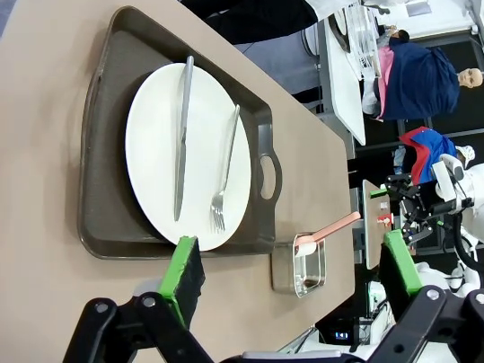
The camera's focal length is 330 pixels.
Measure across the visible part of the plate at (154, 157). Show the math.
Real span ≈ 25.0 cm
Edges: (167, 65), (208, 250)
Span in the image = √((208 - 167)² + (250 - 65)²) = 189 px
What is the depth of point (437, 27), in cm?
468.8
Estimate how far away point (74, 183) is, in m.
0.276
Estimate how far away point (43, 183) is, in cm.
24.3
